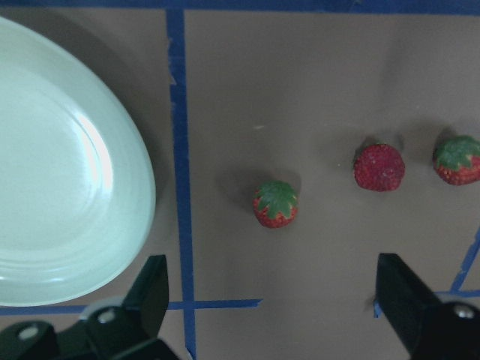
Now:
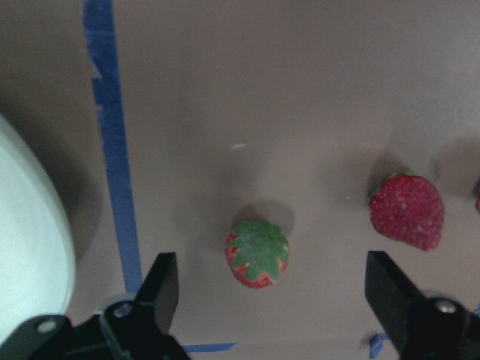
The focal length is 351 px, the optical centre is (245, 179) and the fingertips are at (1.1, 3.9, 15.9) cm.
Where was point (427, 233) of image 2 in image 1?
[390, 177]
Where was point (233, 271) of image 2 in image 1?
[258, 215]
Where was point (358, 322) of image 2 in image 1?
[360, 279]
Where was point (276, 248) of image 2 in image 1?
[287, 195]
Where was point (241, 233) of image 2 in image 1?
[263, 187]
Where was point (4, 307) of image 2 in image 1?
[96, 252]
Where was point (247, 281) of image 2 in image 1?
[268, 219]
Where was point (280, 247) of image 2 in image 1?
[290, 195]
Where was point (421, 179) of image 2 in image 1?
[386, 145]
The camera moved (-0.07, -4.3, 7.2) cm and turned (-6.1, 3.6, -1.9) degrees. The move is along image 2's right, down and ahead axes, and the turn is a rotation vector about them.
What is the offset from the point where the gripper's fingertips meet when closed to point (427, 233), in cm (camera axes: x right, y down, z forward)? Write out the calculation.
In image 1: (390, 177)
Lens distortion: small
With the camera's turn undone = (390, 177) rotated by (6.1, -3.6, 1.9) degrees = (366, 144)
Shift in y = 144 - 233 = -89 px
Pixels from centre = 144 - 179 = -35 px
Depth = (focal length · move down - pixels from centre · move ahead) / shift = (351 · (-4.3) - (-35) · 7.2) / (-89) = (-1509.3 - (-252)) / (-89) = -1257.3 / (-89) = 14.1 cm
Right of the camera = (x - centre x) · depth / focal length = (427 - 245) · 14.1 / 351 = 7.3 cm
Down from the camera = (y - centre y) · depth / focal length = (233 - 179) · 14.1 / 351 = 2.2 cm
Offset = (right, down, depth) - fingertips = (7.3, 2.2, 14.1) - (1.1, 3.9, 15.9) = (6.2, -1.7, -1.8) cm
Would closing now pinch that exact spot? no
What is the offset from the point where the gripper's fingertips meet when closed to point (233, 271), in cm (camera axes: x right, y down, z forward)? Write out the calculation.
In image 1: (258, 215)
Lens distortion: small
With the camera's turn undone = (258, 215) rotated by (6.1, -3.6, 1.9) degrees = (235, 178)
Shift in y = 178 - 271 = -93 px
Pixels from centre = 178 - 179 = -1 px
Depth = (focal length · move down - pixels from centre · move ahead) / shift = (351 · (-4.3) - (-1) · 7.2) / (-93) = (-1509.3 - (-7.2)) / (-93) = -1502.1 / (-93) = 16.2 cm
Right of the camera = (x - centre x) · depth / focal length = (233 - 245) · 16.2 / 351 = -0.6 cm
Down from the camera = (y - centre y) · depth / focal length = (271 - 179) · 16.2 / 351 = 4.2 cm
Offset = (right, down, depth) - fingertips = (-0.6, 4.2, 16.2) - (1.1, 3.9, 15.9) = (-1.7, 0.3, 0.3) cm
Would closing now pinch that exact spot? yes
